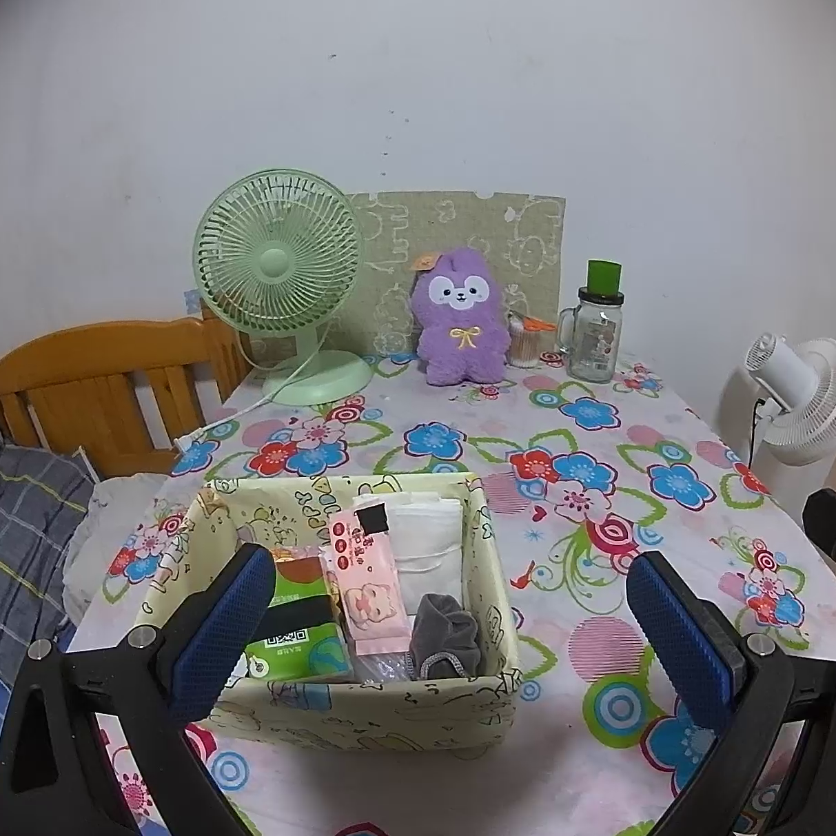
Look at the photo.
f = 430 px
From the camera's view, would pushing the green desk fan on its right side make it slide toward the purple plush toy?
no
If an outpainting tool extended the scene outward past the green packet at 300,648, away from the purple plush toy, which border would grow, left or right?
left
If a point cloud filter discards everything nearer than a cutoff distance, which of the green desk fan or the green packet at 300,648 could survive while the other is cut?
the green desk fan
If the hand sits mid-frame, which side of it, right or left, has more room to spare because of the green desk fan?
right
